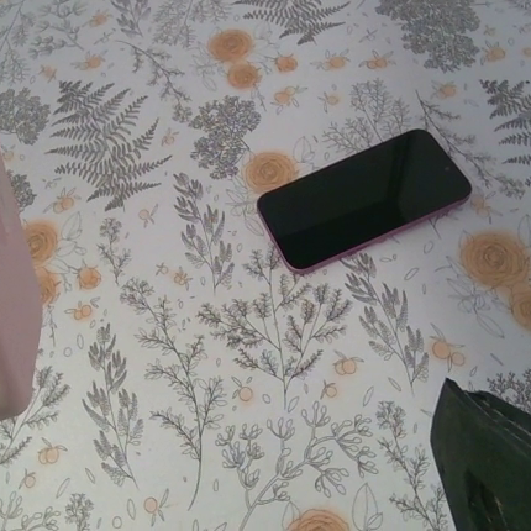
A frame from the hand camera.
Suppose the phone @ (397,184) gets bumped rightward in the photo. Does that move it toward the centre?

no

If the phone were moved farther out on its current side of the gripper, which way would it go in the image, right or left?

right

